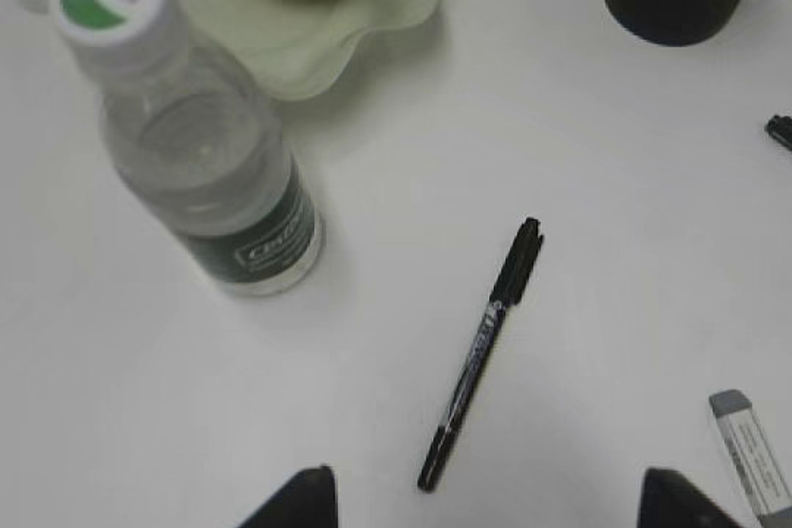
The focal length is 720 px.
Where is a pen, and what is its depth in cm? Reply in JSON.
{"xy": [482, 353], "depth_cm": 34.0}
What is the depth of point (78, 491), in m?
0.322
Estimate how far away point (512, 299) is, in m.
0.350
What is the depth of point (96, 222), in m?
0.358
